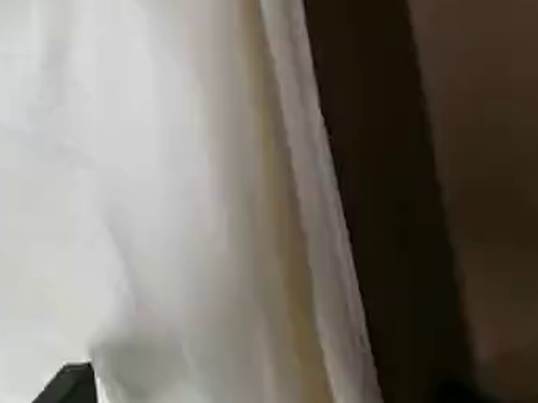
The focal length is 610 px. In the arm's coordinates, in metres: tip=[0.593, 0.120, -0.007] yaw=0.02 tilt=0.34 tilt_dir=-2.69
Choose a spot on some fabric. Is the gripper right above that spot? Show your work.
Fabric: at (68, 162)
Spot straight below the gripper: (277, 367)
Gap right in the image: about -0.039 m
Gap up in the image: about 0.057 m
Image right, in the arm's axes = (cos(yaw), sin(yaw)) = (cos(0.02), sin(0.02)) = (1.000, 0.020)
Image up, in the arm's axes = (-sin(yaw), cos(yaw)) = (-0.020, 1.000)
Move = gap right * image right + gap up * image up = -0.039 * (1.000, 0.020) + 0.057 * (-0.020, 1.000) = (-0.040, 0.056) m
Target = tip + move = (0.593, 0.120) + (-0.040, 0.056) = (0.553, 0.176) m
Distance to move = sqrt((-0.040)^2 + 0.056^2) = 0.069 m
Lined up (within 0.02 m)? 0.069 >= 0.02, so no
